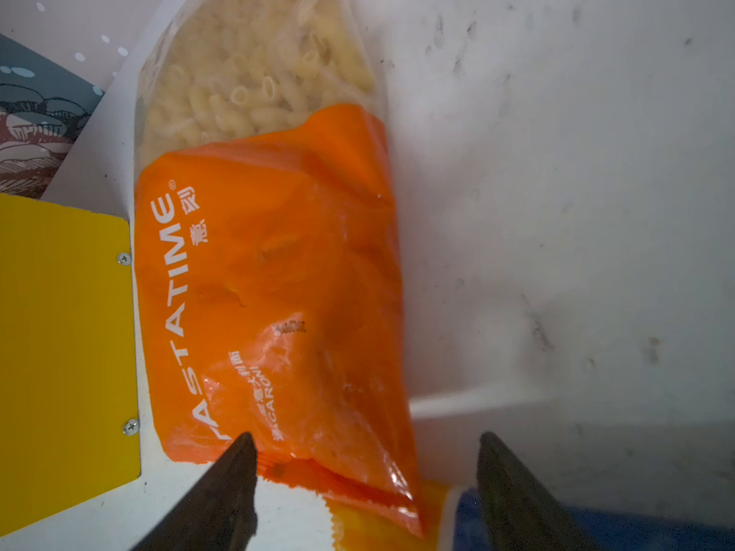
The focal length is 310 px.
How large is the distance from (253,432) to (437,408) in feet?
0.259

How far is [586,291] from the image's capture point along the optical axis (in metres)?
0.109

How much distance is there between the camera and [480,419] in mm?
123

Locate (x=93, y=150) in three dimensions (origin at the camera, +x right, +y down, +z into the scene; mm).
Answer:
(-293, -125, 328)

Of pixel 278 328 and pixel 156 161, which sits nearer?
pixel 278 328

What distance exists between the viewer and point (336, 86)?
0.138 m

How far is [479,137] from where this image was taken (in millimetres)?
130

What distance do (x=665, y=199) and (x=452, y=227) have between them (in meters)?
0.069

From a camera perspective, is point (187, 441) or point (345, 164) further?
point (187, 441)

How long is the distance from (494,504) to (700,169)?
113 mm

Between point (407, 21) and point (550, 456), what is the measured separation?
18.8cm

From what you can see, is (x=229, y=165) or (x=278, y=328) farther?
(x=229, y=165)

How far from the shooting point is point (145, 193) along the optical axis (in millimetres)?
161

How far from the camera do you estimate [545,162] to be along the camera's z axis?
117 millimetres

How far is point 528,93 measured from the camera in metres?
0.122

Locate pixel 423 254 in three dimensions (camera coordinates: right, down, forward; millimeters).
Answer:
(25, -9, 139)

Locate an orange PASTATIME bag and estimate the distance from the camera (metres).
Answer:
(272, 295), 0.124 metres

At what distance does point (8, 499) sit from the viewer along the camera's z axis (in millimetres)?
178
